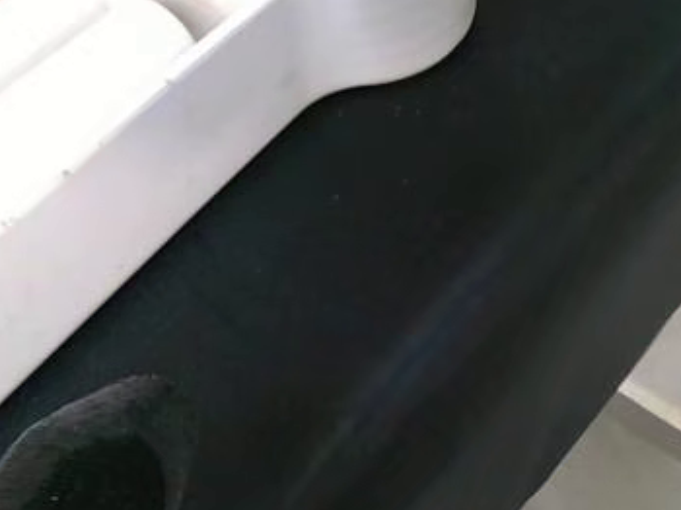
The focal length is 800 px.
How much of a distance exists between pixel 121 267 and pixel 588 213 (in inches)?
4.66

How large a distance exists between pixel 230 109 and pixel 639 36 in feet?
0.40

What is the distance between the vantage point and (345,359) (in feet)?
0.60

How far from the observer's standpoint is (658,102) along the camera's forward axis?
220 mm

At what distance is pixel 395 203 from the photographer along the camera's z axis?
20.6 cm

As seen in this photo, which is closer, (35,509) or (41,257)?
(35,509)

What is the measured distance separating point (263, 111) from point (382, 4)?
1.54 inches

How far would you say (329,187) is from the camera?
0.21 metres

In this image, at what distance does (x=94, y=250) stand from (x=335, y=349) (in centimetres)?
5.8

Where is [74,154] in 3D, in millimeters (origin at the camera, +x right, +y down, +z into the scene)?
(-52, -19, 161)

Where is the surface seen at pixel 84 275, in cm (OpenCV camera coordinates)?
(-5.6, 0.5, 18.1)

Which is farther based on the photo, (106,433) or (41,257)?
(41,257)

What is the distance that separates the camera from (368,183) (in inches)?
8.28

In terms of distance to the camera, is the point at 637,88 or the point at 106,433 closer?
the point at 106,433

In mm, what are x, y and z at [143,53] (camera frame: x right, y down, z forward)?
(-48, -49, 202)

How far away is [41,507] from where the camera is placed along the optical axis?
0.231ft

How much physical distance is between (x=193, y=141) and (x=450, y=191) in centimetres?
6.6

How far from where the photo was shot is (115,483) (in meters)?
0.08

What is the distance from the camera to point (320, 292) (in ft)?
0.64

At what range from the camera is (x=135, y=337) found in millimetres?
191

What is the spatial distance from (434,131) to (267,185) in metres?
0.05
